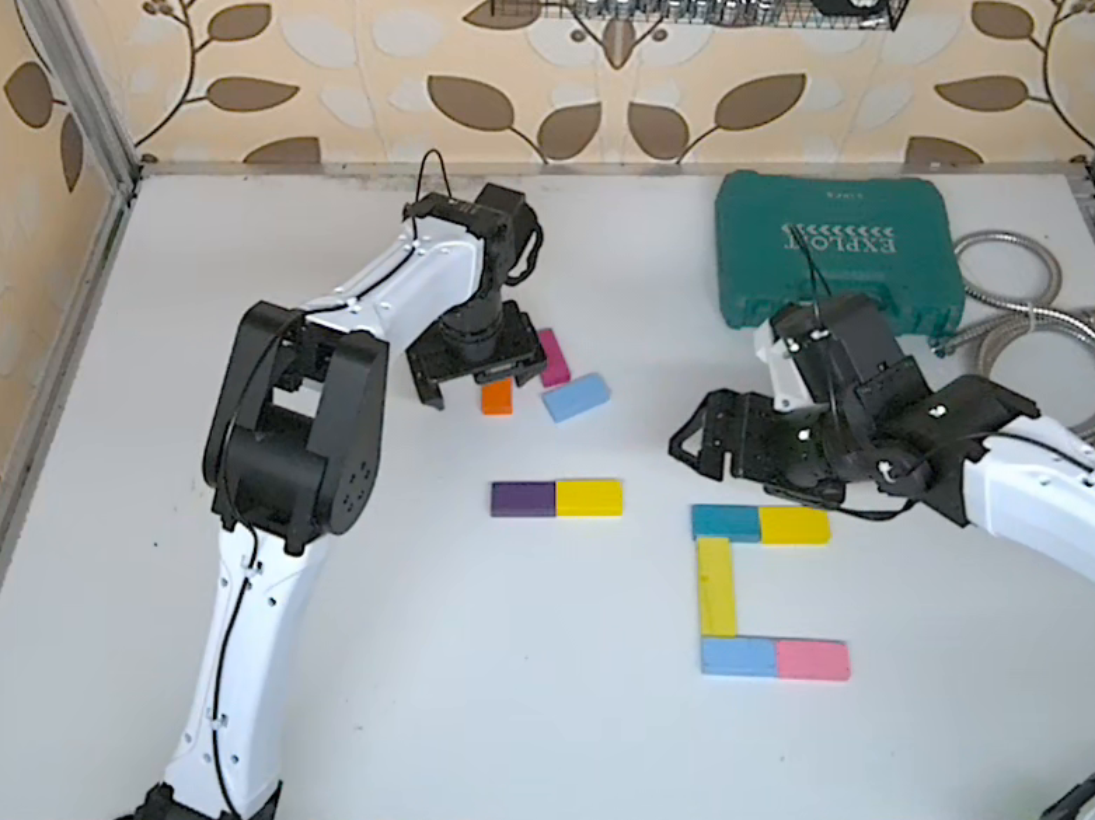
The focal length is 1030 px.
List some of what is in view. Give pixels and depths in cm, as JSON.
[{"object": "teal block", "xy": [705, 523], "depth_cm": 94.2}, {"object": "long yellow block", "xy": [718, 555], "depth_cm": 91.9}, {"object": "large yellow block", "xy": [593, 496], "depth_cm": 95.0}, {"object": "pink block", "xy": [799, 659], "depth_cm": 85.2}]
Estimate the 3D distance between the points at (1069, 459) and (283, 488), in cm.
44.4
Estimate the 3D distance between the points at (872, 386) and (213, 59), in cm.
82.6
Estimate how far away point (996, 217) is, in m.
1.189
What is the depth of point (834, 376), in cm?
67.2
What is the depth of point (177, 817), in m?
0.650
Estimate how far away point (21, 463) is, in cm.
104.2
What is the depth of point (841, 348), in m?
0.655
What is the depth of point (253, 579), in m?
0.629
